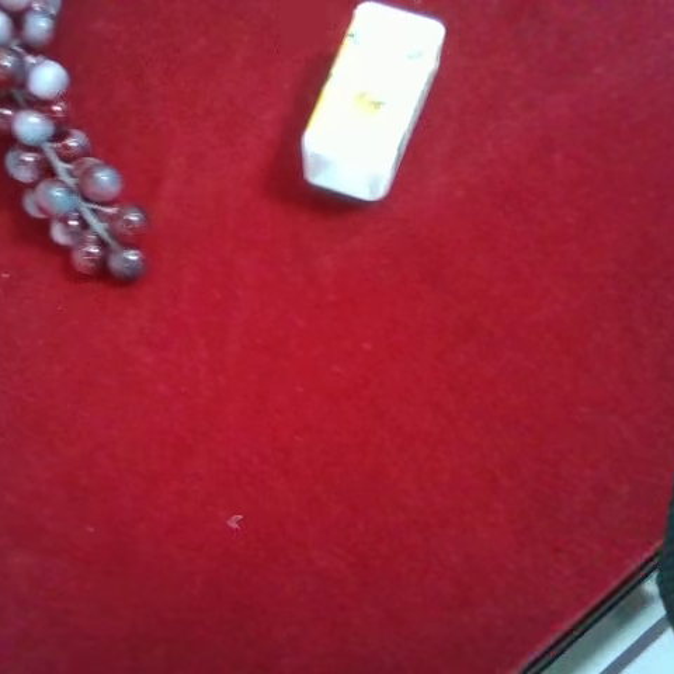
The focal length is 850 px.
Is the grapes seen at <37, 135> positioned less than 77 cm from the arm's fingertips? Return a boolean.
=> true
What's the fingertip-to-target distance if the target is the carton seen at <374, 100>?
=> 12.0 in
